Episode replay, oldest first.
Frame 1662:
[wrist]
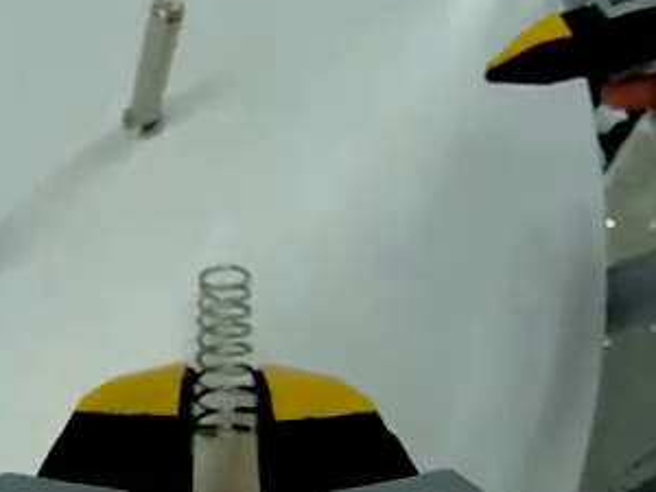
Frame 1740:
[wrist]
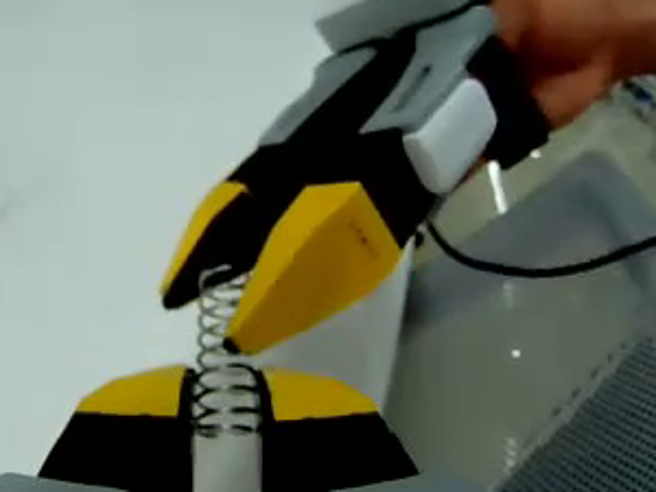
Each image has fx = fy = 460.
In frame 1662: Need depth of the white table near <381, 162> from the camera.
Its depth is about 23.2 cm.
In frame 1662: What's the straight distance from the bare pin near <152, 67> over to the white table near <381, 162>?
~12.5 cm
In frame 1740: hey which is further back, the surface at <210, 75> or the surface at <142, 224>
My answer is the surface at <210, 75>.
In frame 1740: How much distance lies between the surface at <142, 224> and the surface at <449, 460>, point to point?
Around 23.9 cm, point to point.
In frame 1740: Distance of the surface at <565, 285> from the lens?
About 26.0 cm.
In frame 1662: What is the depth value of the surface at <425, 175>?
24.3 cm or so.
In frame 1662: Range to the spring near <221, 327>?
Depth: 14.2 cm.
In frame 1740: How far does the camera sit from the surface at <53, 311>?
It's roughly 21.5 cm from the lens.
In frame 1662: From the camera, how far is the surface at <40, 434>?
That's 10.4 cm.
